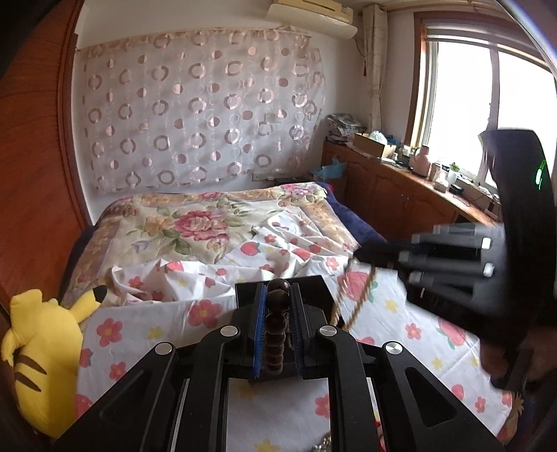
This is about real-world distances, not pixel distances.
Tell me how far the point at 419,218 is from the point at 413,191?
18.9 centimetres

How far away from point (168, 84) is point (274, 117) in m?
1.021

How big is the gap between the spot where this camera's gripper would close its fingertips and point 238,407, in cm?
18.5

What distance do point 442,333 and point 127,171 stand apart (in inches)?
87.51

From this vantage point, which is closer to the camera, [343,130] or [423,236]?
[423,236]

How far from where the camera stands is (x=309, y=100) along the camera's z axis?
5.740 feet

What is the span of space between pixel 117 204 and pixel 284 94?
1644mm

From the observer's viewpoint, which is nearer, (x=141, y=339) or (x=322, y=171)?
(x=141, y=339)

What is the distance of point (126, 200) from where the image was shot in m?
1.019

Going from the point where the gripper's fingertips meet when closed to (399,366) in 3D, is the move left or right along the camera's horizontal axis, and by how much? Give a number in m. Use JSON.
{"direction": "right", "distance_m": 0.042}

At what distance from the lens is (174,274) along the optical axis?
0.586 m

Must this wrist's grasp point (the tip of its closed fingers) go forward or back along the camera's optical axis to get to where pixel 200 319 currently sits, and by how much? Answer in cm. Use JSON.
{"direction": "forward", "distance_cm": 16.0}

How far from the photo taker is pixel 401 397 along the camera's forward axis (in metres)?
0.042

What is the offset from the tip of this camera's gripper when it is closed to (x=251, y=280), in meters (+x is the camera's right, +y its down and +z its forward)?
(-0.087, 0.108, 0.550)

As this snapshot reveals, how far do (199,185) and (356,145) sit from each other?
58.86 inches

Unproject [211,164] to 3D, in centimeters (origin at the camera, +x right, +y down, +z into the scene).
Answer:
(-61.6, -66.2, 183.5)

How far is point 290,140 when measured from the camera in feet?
6.337

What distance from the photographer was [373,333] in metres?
0.290

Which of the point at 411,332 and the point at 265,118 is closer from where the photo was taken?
the point at 411,332

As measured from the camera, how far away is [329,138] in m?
2.056

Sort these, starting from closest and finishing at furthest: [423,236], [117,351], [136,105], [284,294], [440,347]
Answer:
1. [284,294]
2. [423,236]
3. [117,351]
4. [440,347]
5. [136,105]

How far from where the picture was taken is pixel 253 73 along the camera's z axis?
146.6cm

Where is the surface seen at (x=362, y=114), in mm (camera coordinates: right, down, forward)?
(890, -1289, 1870)

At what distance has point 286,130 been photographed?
1.864 m

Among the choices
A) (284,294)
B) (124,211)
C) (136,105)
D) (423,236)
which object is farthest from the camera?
(136,105)

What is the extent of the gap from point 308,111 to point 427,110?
1174 millimetres

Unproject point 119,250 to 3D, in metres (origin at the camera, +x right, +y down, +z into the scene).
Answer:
(-0.660, 0.057, 0.715)
